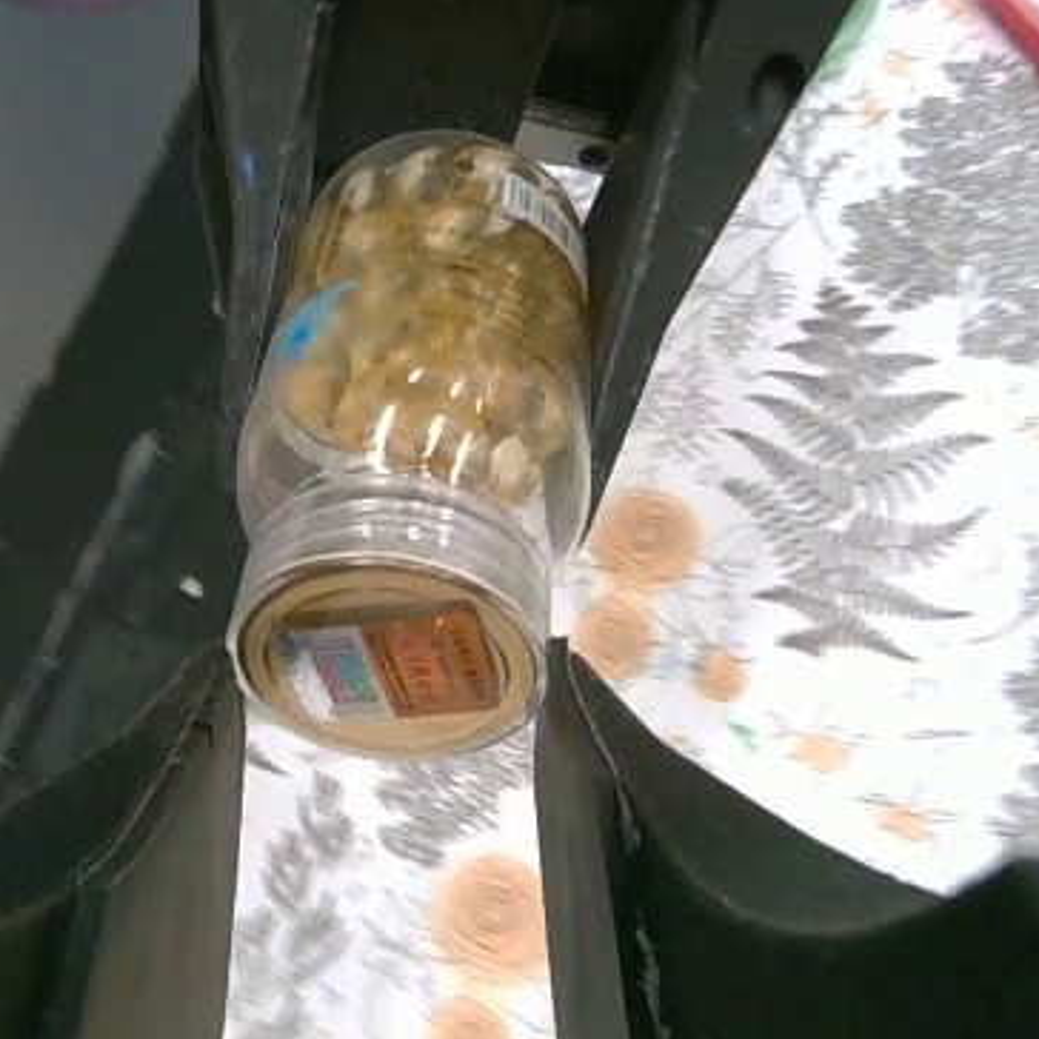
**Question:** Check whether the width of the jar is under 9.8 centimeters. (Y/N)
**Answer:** Y.

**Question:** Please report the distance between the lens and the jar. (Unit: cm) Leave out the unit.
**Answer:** 13.7

